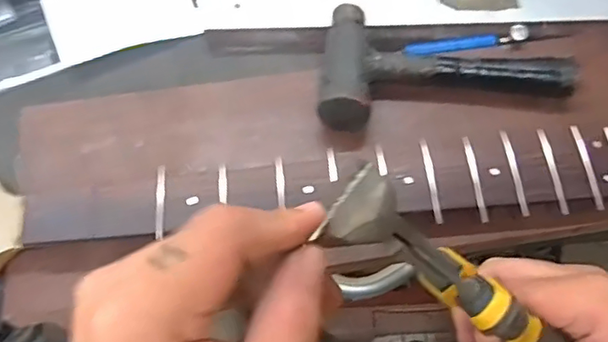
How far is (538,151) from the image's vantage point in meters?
0.405

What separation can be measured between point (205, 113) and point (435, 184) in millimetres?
196

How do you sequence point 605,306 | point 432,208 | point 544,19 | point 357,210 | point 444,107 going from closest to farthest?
point 357,210, point 605,306, point 432,208, point 444,107, point 544,19

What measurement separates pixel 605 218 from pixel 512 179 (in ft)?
0.249

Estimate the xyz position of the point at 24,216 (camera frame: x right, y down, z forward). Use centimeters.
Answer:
(-18.9, 3.1, 39.5)

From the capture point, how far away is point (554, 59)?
44.5cm

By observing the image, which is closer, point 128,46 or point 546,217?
point 546,217

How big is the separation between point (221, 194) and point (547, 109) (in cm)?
25.9

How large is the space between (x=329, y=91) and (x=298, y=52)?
0.327ft

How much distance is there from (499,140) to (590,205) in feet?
0.264

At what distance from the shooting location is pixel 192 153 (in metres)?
0.433

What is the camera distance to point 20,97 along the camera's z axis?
18.74 inches

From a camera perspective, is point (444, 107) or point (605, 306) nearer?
point (605, 306)

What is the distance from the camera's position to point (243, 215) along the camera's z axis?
0.637 ft

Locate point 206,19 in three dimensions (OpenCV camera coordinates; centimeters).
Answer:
(-8.4, -13.4, 50.3)

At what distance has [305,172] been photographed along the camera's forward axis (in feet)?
1.321

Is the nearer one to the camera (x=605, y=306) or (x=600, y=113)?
(x=605, y=306)

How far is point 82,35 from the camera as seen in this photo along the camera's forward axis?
511 mm

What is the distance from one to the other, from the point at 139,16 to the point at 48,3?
7.8 cm

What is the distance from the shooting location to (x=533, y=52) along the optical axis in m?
0.464

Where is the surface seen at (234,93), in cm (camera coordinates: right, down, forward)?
(-5.7, -6.5, 47.8)

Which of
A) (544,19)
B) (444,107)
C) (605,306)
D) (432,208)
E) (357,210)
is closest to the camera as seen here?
(357,210)

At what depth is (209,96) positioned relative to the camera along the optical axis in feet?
1.560
